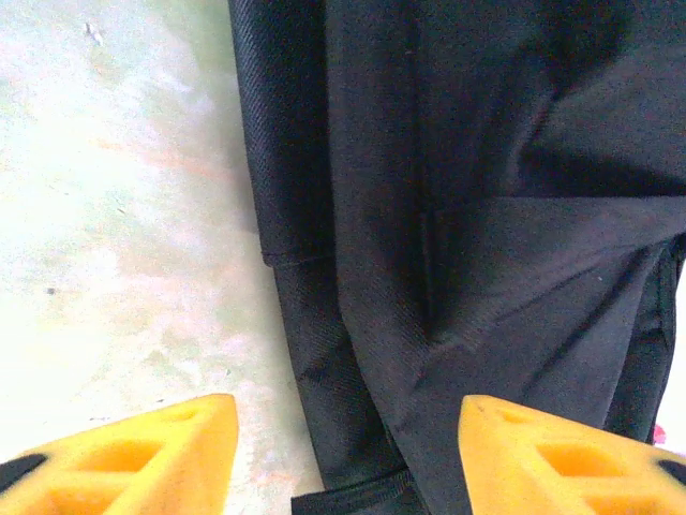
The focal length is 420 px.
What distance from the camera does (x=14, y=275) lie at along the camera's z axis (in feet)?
0.34

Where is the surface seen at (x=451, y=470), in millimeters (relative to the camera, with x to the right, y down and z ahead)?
(38, 75, 148)

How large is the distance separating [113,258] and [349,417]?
0.10 meters

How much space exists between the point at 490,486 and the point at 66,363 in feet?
0.36

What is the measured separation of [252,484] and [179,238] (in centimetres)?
10.0

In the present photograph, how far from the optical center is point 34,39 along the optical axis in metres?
0.10

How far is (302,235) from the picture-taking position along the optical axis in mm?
132

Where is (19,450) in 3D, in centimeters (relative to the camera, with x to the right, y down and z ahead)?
(-8.4, 5.0, 10.9)

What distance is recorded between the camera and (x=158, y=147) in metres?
0.12

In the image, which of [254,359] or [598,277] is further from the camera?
[598,277]

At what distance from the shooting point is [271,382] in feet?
0.53

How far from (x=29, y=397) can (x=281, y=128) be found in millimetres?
98

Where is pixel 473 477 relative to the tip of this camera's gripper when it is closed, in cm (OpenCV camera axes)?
(2.5, 1.5, -1.0)

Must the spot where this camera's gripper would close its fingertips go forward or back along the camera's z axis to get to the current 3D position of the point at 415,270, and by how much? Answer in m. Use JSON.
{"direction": "forward", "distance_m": 0.028}

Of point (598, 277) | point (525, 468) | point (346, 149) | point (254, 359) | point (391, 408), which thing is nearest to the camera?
point (525, 468)

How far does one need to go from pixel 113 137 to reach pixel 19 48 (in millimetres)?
26

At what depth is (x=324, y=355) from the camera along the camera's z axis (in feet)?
0.48

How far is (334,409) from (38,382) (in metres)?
0.09

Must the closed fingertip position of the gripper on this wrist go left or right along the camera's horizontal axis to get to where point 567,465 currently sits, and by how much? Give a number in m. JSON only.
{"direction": "right", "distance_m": 0.038}

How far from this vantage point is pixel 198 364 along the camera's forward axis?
0.14 meters

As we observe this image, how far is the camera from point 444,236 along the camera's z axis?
121 mm

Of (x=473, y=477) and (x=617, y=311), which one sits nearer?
(x=473, y=477)

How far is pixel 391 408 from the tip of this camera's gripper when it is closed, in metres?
0.04

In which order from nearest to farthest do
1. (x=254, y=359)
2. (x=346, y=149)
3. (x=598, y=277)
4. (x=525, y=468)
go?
1. (x=525, y=468)
2. (x=346, y=149)
3. (x=254, y=359)
4. (x=598, y=277)

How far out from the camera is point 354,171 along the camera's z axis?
11.0cm

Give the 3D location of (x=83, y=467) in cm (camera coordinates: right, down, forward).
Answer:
(-4.0, 3.2, 6.4)

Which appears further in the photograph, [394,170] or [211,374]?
[211,374]
